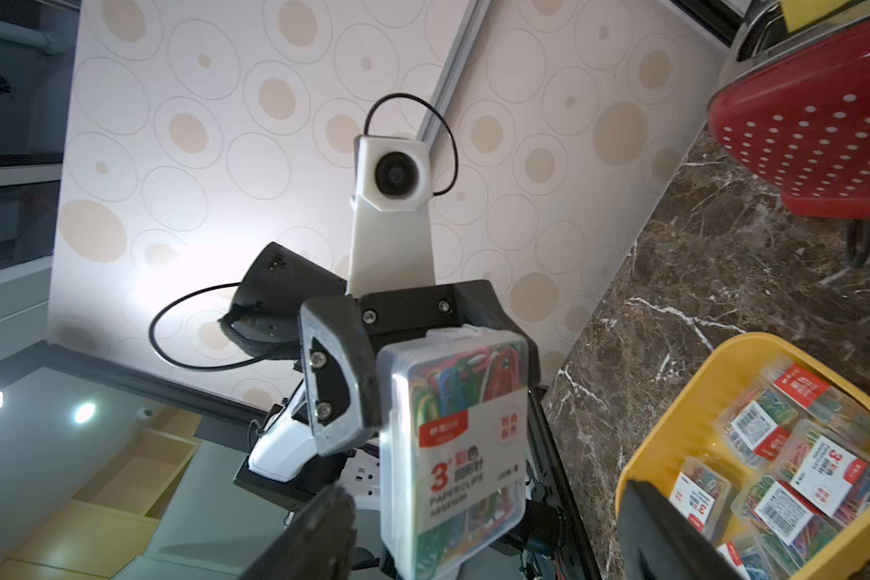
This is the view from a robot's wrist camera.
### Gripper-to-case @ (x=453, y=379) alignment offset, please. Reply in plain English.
The lateral and vertical move bringing the gripper in line with the case @ (x=453, y=379) is 1.1 cm left and 1.4 cm up.

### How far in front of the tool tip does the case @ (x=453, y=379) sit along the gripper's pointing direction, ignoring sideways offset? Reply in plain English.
For the fingertips to be even with the case @ (x=453, y=379), the arm must advance 2.9 cm.

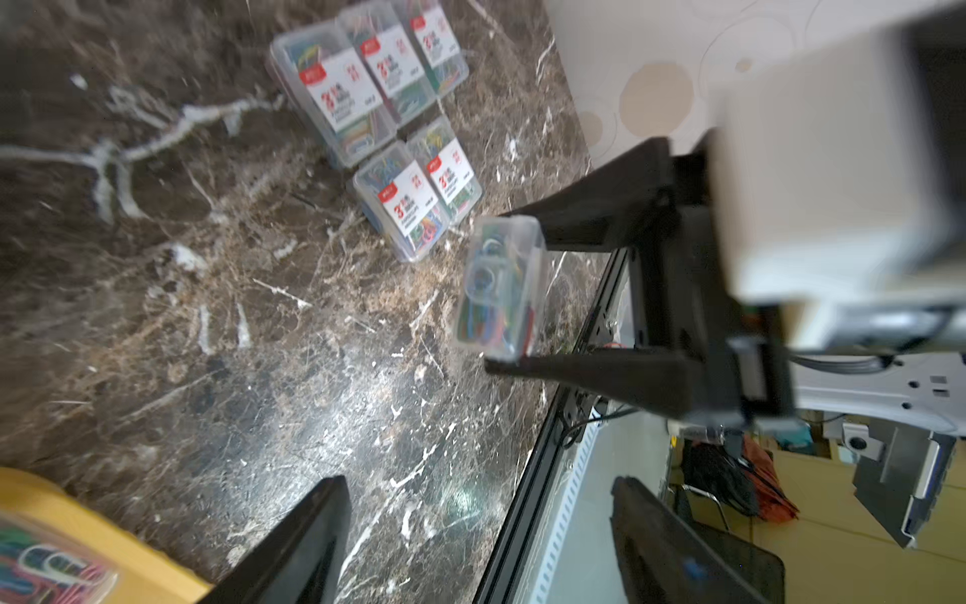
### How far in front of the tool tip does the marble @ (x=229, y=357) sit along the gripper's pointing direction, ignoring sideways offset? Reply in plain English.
For the fingertips to be even with the marble @ (x=229, y=357), the arm must advance 8.8 cm.

